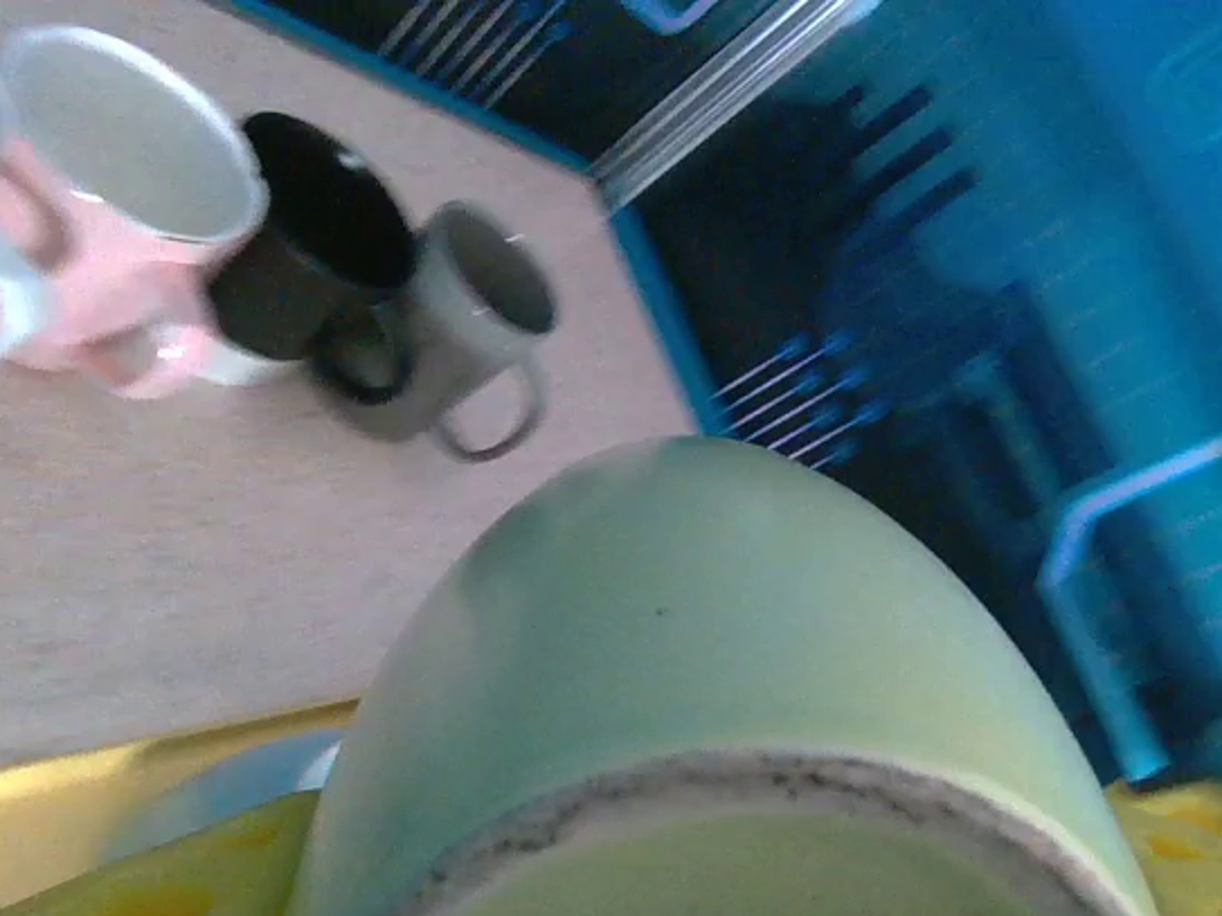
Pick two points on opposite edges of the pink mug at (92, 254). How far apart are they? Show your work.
True size: about 12.7 cm
Edges: (55, 369), (156, 58)
Size in pixels = sqrt((156 - 55)^2 + (369 - 58)^2) = 327 px
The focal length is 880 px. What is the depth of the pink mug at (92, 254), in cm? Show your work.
Depth = focal length * true size / size in pixels = 880 * 12.7 / 327 = 34.2 cm
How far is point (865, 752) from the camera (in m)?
0.053
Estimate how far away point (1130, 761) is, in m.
0.690
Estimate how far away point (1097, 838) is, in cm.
5.9
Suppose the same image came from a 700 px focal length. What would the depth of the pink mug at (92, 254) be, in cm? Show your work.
Depth = focal length * true size / size in pixels = 700 * 12.7 / 327 = 27.2 cm
